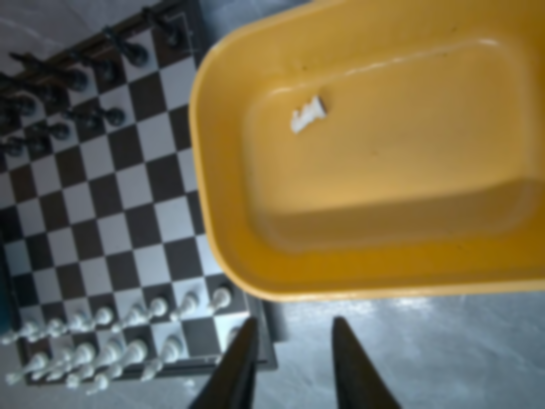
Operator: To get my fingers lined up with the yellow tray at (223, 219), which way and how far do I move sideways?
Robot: 0.050 m left.
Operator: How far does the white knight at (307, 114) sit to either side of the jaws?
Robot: 0.013 m right.
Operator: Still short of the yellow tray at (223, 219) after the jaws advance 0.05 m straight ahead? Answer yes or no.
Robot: Yes.
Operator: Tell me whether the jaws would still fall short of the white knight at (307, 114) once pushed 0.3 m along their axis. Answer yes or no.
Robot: No.
